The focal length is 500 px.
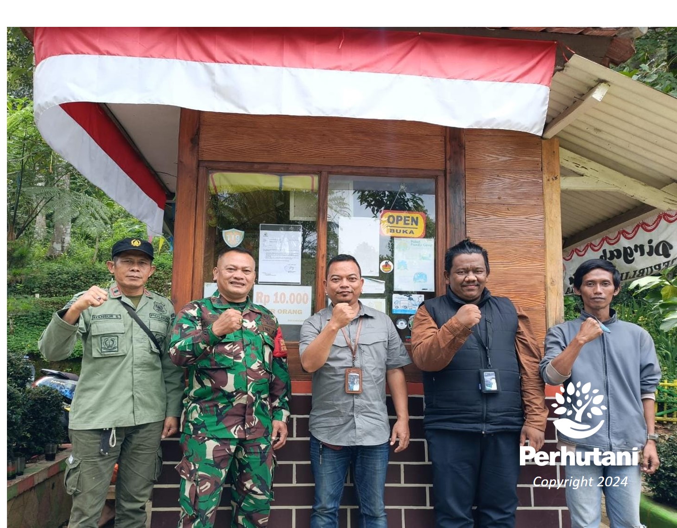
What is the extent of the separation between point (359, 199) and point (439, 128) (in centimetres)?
88

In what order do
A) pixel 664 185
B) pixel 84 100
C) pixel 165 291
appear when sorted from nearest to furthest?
pixel 84 100 → pixel 664 185 → pixel 165 291

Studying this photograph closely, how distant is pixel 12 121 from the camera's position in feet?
30.2

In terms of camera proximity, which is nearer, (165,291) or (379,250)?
(379,250)

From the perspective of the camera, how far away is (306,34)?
3.04 meters

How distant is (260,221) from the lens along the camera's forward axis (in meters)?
4.00

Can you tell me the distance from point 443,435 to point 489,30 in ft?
9.75

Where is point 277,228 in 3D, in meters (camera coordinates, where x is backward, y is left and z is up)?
(-3.98, 0.48, 0.28)

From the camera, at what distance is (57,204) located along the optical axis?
9.40 metres

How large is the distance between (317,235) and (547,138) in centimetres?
209

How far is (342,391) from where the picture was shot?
317 centimetres

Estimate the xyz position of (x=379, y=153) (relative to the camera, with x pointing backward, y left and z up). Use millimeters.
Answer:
(-4031, -332, 892)

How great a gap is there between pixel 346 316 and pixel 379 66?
1.53 metres

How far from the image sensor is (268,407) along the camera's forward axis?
319 cm

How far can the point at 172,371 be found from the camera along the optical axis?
3365mm

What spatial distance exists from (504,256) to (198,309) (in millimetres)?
2358

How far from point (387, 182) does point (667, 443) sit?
3.40 m

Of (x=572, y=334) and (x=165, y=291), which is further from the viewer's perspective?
(x=165, y=291)

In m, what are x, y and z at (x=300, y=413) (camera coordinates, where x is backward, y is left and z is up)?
(-3.67, 0.28, -1.10)

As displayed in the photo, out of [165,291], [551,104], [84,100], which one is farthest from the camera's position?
[165,291]

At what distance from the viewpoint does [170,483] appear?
358cm

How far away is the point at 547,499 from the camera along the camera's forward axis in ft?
12.0
